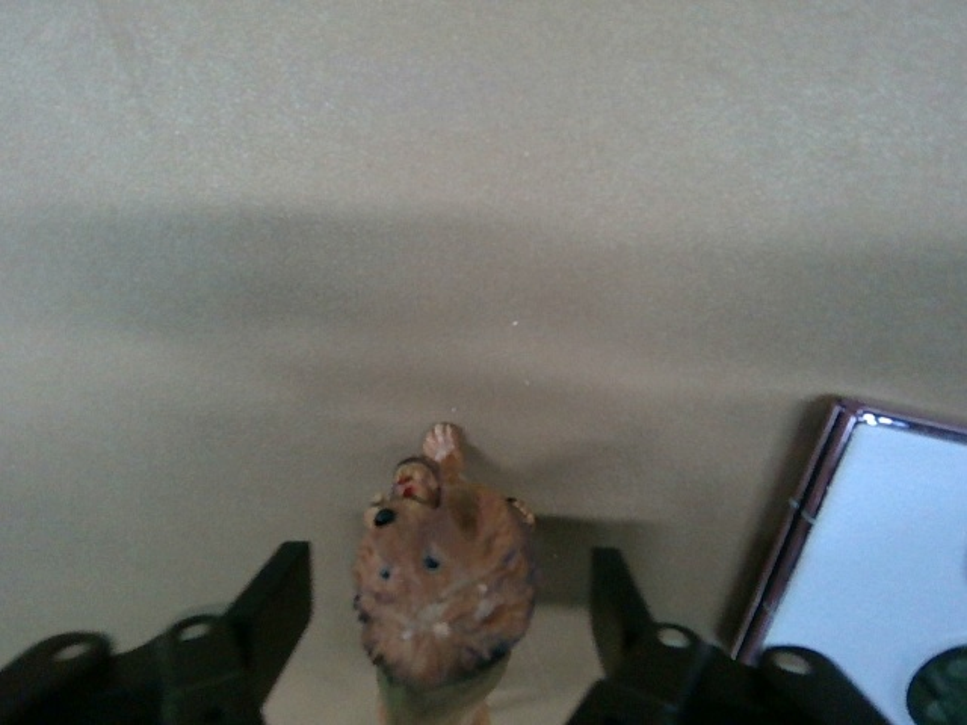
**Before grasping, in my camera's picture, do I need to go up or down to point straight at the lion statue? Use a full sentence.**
To be aimed dead at the lion statue, I should move in my camera view up.

